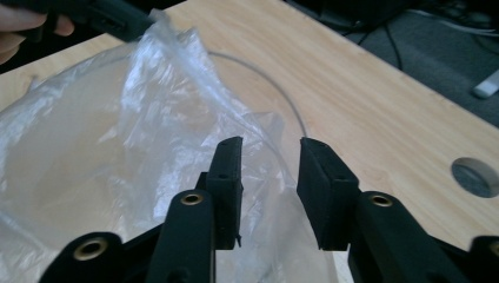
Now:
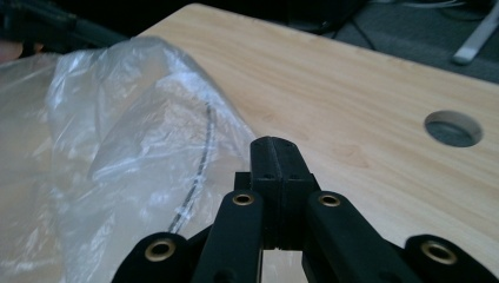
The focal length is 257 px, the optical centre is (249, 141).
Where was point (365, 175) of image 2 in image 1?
hidden
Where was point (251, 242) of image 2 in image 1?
on the gripper
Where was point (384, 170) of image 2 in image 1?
[406, 201]
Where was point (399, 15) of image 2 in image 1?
[433, 32]
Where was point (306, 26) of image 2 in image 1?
[339, 21]
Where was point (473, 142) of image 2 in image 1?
[491, 194]
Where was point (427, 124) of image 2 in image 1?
[453, 166]
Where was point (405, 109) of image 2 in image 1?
[436, 147]
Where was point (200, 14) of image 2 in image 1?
out of view
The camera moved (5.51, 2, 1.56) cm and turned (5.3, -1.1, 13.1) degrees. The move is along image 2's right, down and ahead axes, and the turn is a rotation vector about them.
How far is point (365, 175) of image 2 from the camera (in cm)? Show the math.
In image 1: hidden, so can't triangulate
Depth by eye ≈ 24.7 cm
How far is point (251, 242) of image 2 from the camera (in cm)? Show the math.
In image 1: it moves with the camera, so can't triangulate
Depth by eye ≈ 5.5 cm
